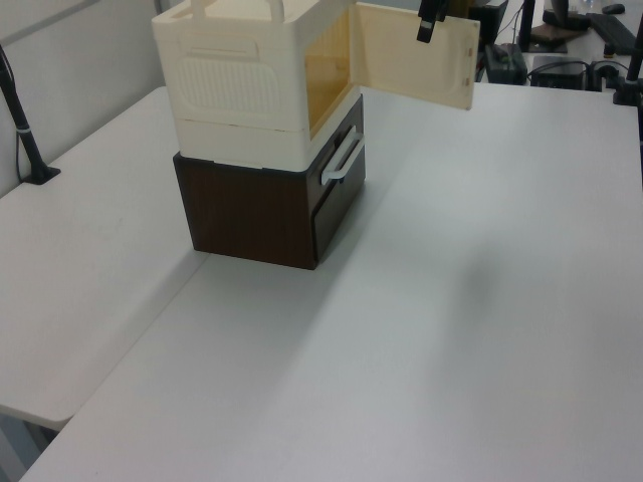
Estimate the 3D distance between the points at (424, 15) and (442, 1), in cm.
3.9
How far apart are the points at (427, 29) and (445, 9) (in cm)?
10.0
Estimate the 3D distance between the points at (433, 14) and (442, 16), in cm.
12.7
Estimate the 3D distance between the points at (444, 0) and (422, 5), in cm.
4.2
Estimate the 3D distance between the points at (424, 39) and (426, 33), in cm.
1.1
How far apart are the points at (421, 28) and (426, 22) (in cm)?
1.3
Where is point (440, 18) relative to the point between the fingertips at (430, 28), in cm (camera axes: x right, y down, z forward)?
2.2, -2.6, 2.7
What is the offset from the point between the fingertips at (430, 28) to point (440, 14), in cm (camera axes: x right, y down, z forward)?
2.1, -3.2, 2.3
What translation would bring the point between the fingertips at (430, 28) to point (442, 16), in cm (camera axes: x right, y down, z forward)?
2.4, -2.8, 2.4
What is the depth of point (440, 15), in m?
1.028
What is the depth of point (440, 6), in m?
0.932
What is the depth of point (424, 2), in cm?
90.8
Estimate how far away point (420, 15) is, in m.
0.921
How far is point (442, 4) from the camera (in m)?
0.928
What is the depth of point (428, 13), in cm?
91.7
